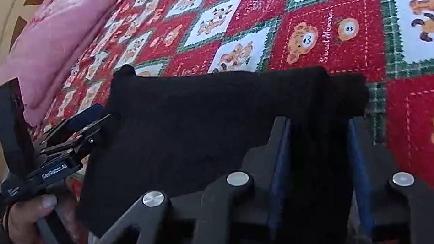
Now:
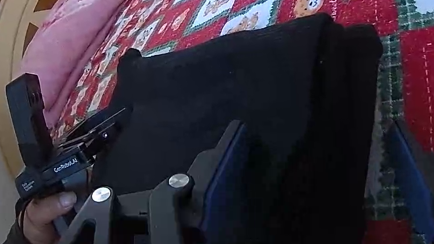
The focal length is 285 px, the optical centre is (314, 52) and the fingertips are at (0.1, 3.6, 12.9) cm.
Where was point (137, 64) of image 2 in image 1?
[131, 84]
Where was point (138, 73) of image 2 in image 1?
[133, 93]
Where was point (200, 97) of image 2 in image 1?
[196, 127]
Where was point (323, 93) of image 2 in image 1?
[315, 137]
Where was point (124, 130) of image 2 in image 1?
[114, 143]
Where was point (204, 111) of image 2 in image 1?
[200, 139]
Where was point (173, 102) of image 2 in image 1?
[170, 129]
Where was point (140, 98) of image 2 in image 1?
[136, 119]
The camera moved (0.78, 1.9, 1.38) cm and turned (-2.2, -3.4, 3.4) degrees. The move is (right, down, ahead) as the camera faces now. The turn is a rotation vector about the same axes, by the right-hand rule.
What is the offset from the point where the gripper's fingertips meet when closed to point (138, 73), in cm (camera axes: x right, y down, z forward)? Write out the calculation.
Match in image 1: (133, 93)
Lens distortion: too large to triangulate
Depth by eye ≈ 22.7 cm
Right of the camera ≈ -16.4 cm
Down from the camera ≈ 1.9 cm
Offset = (right, down, depth) - fingertips = (-16.4, 1.9, 22.7) - (0.1, 3.6, 12.9) = (-16.5, -1.7, 9.8) cm
Between the fingers? no
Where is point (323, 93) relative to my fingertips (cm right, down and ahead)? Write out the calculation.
Match in image 1: (315, 137)
Lens distortion: small
Without the rotation = (315, 137) rotated by (2.2, 3.4, -3.4) degrees = (337, 125)
Parallax in y = 125 - 93 = 32 px
Pixels from centre = 125 - 52 = 73 px
Depth = (focal length * move down - pixels from centre * move ahead) / parallax = (285 * 1.9 - 73 * 1.38) / 32 = (541.5 - 100.74) / 32 = 440.76 / 32 = 13.8 cm
Right of the camera = (x - centre x) * depth / focal length = (323 - 314) * 13.8 / 285 = 0.4 cm
Down from the camera = (y - centre y) * depth / focal length = (93 - 52) * 13.8 / 285 = 2.0 cm
Offset = (right, down, depth) - fingertips = (0.4, 2.0, 13.8) - (0.1, 3.6, 12.9) = (0.3, -1.6, 0.9) cm
Between the fingers? maybe
